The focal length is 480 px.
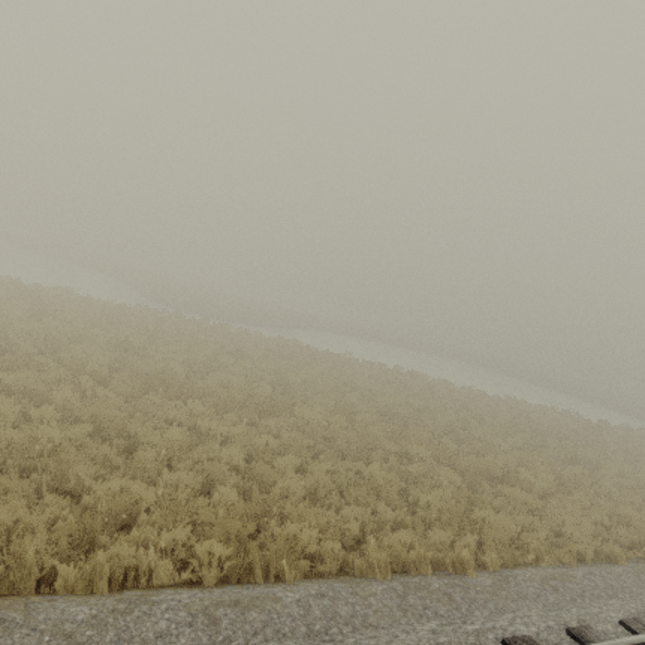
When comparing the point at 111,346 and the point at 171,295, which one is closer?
the point at 111,346

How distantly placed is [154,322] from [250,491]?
1590 cm

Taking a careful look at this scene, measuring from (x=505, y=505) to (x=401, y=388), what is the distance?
11.7 meters

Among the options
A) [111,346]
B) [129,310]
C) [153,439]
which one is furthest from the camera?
[129,310]

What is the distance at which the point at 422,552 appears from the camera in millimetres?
6667

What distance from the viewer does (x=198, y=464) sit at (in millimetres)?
9057

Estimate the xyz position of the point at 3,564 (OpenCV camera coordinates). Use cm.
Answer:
(-335, 258, 514)

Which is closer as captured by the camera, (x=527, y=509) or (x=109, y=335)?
(x=527, y=509)

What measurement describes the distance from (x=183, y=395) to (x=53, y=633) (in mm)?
8368

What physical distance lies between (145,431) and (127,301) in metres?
25.2

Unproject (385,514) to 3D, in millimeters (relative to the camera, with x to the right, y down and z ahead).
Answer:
(1117, 3398, 8279)

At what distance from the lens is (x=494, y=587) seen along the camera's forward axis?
632 cm

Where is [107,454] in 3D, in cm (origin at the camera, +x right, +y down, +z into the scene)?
(-377, 235, 853)

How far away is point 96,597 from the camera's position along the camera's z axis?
465 cm

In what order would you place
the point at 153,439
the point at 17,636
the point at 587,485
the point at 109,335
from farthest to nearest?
the point at 109,335
the point at 587,485
the point at 153,439
the point at 17,636

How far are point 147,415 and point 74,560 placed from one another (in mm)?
5307

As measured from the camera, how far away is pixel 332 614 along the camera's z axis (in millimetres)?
5009

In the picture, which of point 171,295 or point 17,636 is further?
point 171,295

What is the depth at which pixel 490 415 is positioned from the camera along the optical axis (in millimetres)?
21462

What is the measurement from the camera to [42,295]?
2156 cm
